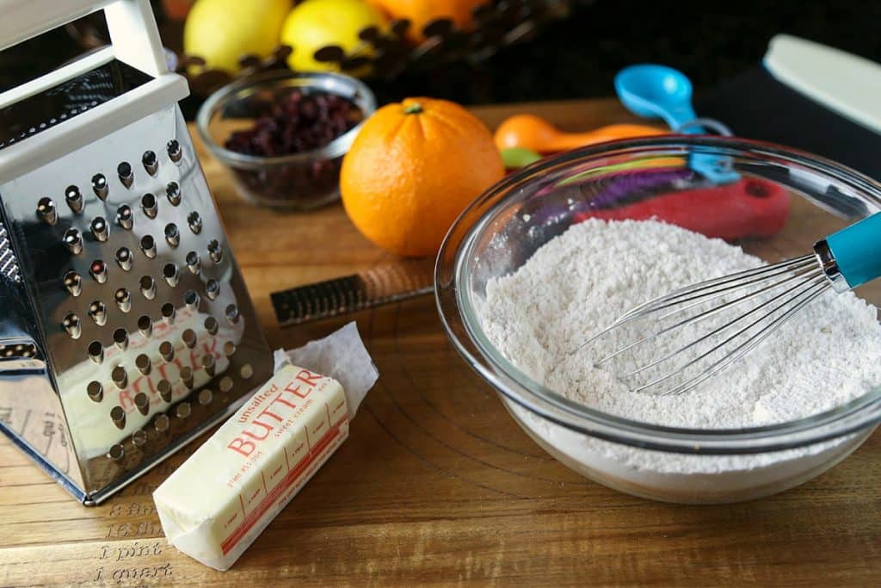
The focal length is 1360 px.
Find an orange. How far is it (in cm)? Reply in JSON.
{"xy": [416, 174], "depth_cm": 69.5}
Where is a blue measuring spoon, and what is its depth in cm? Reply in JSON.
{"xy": [669, 108], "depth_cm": 81.9}
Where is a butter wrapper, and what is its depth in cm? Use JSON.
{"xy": [264, 452], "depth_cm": 59.5}
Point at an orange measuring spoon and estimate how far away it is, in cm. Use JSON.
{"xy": [560, 139], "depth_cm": 79.7}
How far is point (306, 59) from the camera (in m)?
0.850
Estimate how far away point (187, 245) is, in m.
0.630
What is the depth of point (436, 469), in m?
0.633
